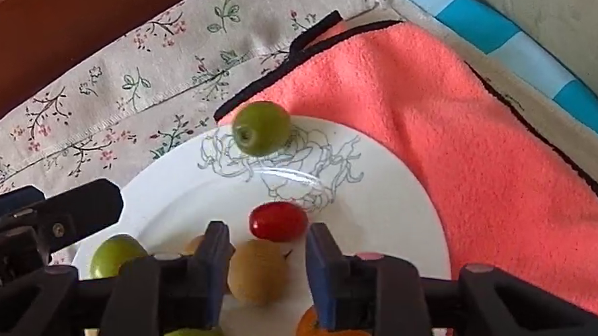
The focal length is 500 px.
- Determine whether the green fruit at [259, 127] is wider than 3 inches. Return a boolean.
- false
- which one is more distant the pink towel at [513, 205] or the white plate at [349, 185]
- the white plate
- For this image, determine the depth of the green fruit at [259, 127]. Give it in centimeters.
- 24.6 centimeters
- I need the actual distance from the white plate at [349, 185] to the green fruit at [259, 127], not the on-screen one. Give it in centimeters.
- 5.2 centimeters
